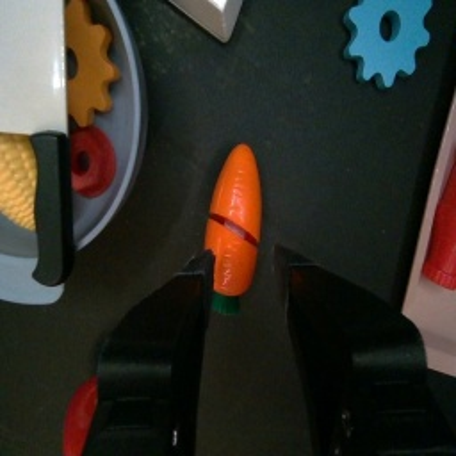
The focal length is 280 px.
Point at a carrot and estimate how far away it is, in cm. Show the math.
Location: (234, 228)
Opposite edges: (208, 226), (259, 231)
Span in pixels = √((259 − 208)² + (231 − 226)²) = 51 px
Real span ≈ 3.1 cm
Depth = focal length × real span / span in pixels = 280 × 3.1 / 51 = 17.0 cm
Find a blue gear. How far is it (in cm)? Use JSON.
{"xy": [378, 56], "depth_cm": 17.1}
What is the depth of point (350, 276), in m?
0.203
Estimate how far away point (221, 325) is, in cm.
20.5
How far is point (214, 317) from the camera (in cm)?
20.4
